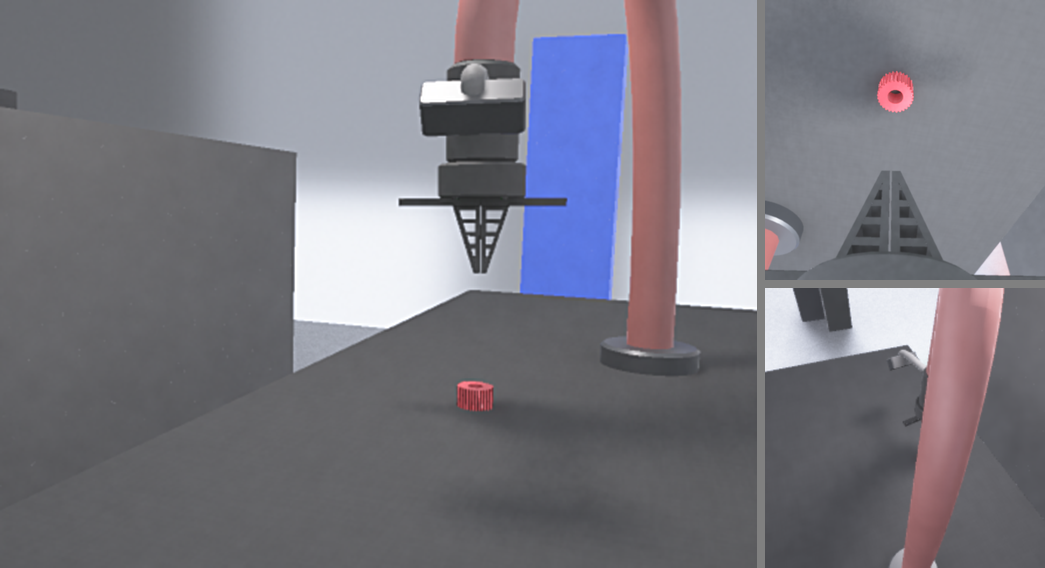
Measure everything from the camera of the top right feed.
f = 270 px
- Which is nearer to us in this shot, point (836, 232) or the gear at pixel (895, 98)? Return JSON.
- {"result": "gear at pixel (895, 98)"}
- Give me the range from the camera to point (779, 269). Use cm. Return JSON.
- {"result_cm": 40.7}
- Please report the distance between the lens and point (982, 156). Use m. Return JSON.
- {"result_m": 0.260}
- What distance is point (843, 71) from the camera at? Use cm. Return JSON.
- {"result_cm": 20.7}
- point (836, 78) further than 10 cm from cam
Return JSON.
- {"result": true}
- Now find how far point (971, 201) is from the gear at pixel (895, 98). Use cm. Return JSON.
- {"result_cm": 15.4}
